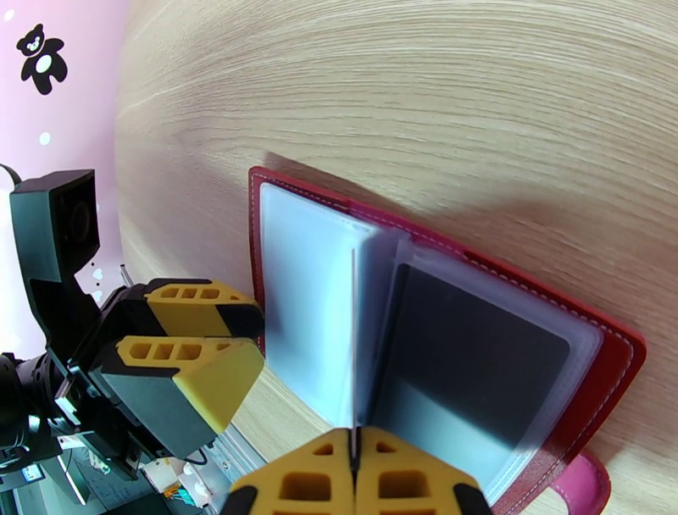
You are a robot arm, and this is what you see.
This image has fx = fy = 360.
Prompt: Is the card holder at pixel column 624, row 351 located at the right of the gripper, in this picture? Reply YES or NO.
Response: YES

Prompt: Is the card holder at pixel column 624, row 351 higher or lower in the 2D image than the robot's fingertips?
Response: higher

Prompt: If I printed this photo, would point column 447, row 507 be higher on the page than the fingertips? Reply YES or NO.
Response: NO

